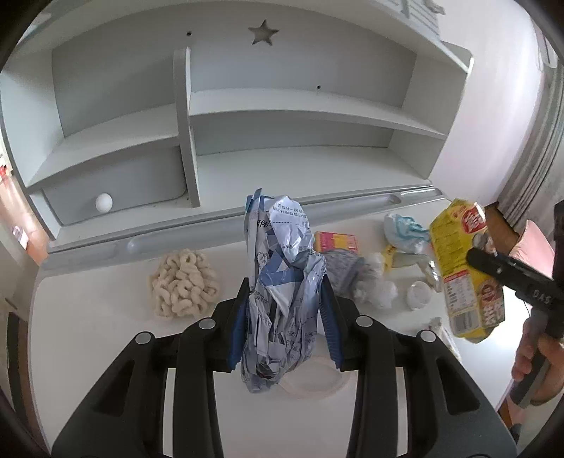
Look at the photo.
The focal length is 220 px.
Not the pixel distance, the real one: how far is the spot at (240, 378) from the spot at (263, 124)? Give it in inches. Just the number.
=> 15.3
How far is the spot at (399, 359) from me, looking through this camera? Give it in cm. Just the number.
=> 6.0
